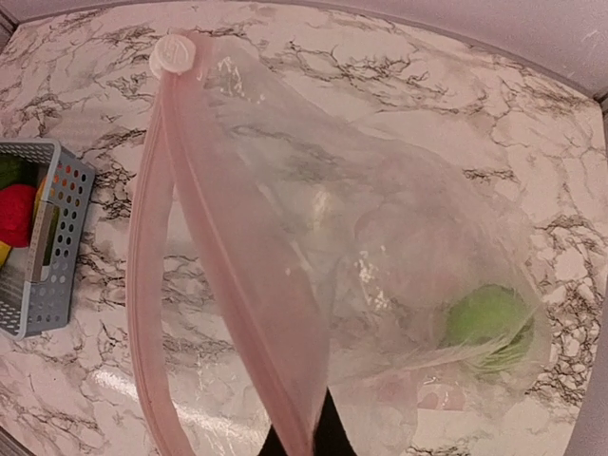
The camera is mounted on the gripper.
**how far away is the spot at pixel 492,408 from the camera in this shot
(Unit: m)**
From where the picture was taken, the spot at pixel 492,408 is about 0.267 metres away.

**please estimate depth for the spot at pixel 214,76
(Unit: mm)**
The camera is separated from the spot at pixel 214,76 by 346 millimetres.

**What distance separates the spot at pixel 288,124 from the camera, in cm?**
From the viewpoint of this photo, the spot at pixel 288,124 is 32.5 centimetres away.

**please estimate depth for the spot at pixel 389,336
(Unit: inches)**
The distance from the camera to the spot at pixel 389,336 is 10.9 inches.

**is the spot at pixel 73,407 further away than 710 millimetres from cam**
no

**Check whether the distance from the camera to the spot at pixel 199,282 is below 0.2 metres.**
no

